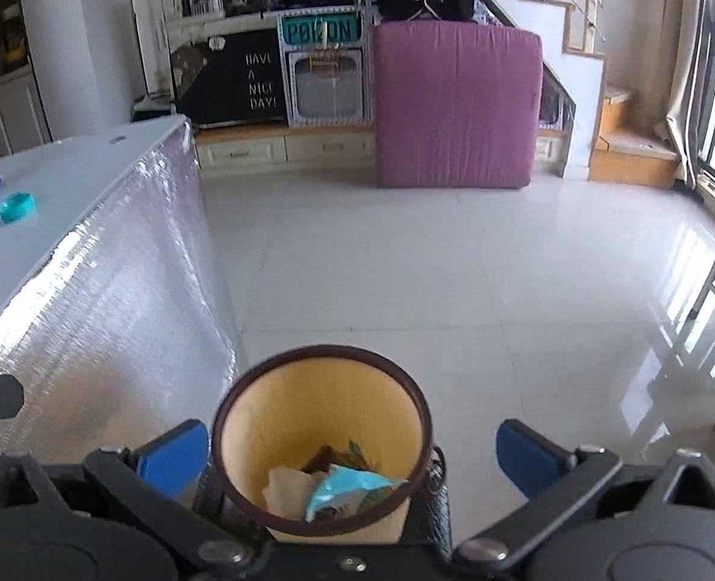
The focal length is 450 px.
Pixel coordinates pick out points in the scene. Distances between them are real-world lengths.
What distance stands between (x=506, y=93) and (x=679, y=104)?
126.5 cm

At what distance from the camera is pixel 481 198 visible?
6.508 feet

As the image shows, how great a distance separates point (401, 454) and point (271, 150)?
1937mm

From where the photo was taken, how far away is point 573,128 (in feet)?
6.598

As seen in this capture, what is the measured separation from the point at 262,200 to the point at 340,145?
48.6cm

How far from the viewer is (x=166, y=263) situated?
56.7 centimetres

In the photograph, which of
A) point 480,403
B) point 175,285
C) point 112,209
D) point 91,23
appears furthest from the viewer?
point 91,23

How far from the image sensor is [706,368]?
1119 millimetres

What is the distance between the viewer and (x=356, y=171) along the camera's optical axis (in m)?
2.236

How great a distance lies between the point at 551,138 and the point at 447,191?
26.30 inches

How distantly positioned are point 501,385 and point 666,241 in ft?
4.177

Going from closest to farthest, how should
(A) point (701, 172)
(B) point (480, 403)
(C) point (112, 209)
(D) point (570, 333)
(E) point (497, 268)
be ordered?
(C) point (112, 209) → (B) point (480, 403) → (D) point (570, 333) → (E) point (497, 268) → (A) point (701, 172)

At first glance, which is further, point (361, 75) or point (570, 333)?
point (361, 75)

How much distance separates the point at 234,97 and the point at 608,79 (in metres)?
2.206

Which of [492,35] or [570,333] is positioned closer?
[570,333]

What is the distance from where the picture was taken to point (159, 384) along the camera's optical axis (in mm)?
523

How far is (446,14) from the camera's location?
167.6 cm

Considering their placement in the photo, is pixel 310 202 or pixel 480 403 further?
pixel 310 202

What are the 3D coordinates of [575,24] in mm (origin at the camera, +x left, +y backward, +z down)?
(-1044, -1687, -1299)

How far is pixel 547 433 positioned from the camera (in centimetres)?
102.1

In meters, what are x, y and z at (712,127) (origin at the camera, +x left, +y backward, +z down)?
(-2.099, -1.896, -1.000)

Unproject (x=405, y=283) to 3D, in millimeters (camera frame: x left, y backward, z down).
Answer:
(-162, -1513, -26)

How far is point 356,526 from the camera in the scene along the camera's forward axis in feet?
1.281
